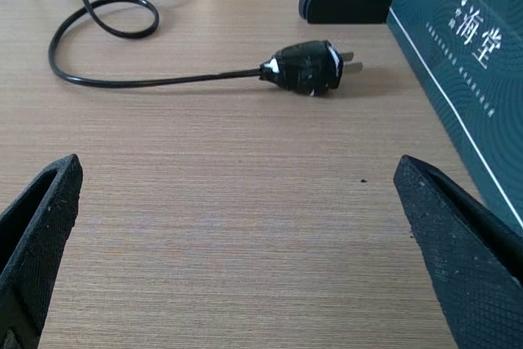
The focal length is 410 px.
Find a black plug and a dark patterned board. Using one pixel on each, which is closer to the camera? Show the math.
Black plug: at (305, 66), depth ~ 22.2 cm
Dark patterned board: at (518, 2), depth ~ 16.2 cm
Comparison: 16.2 < 22.2
Closer to the camera: dark patterned board
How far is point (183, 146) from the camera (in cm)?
21.3
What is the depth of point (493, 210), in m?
0.17
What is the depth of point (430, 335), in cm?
13.9
